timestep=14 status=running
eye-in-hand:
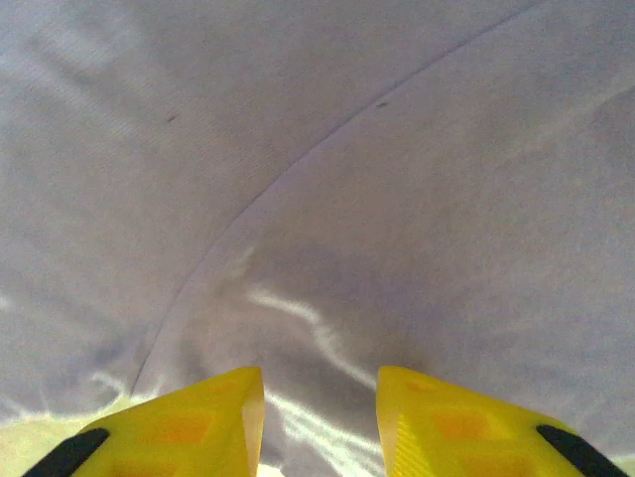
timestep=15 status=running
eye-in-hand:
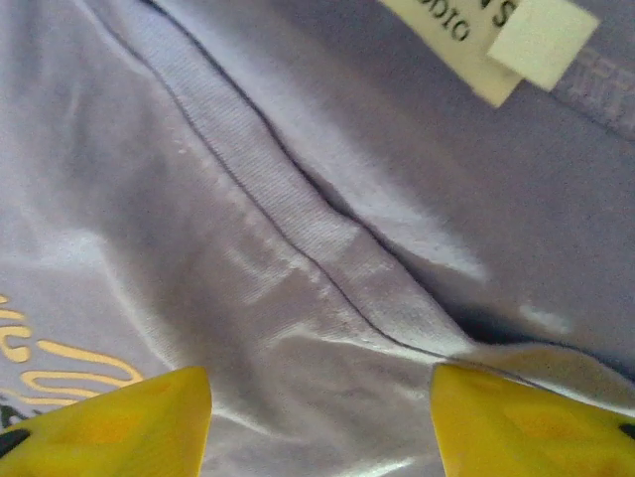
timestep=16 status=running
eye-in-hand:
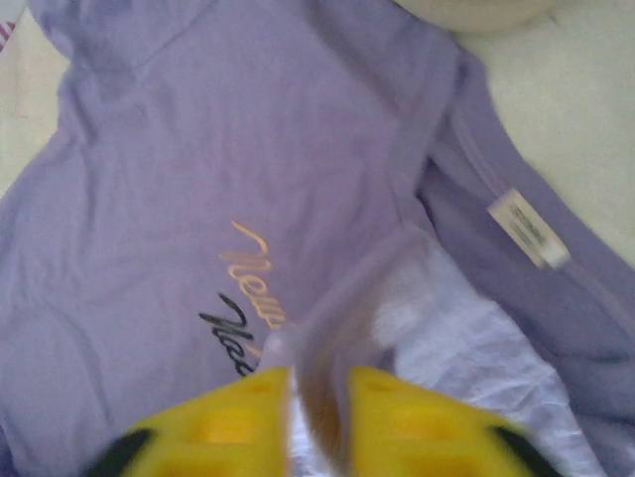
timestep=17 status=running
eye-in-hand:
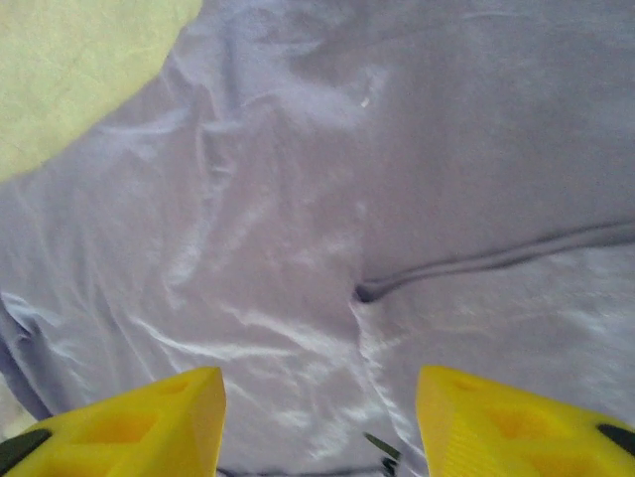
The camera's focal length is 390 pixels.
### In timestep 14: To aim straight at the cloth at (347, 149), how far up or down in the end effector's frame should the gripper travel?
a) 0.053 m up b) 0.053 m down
a) 0.053 m up

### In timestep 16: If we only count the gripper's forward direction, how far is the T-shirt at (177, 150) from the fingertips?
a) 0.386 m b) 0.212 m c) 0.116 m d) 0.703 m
b) 0.212 m

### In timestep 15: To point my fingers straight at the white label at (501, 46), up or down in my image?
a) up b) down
a) up

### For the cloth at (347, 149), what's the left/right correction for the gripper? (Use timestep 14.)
0.006 m right

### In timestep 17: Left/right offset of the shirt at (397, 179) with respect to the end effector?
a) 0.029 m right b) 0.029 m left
a) 0.029 m right

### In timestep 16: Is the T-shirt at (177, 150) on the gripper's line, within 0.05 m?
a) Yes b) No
b) No

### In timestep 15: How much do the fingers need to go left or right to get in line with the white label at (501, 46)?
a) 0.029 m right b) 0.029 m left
a) 0.029 m right

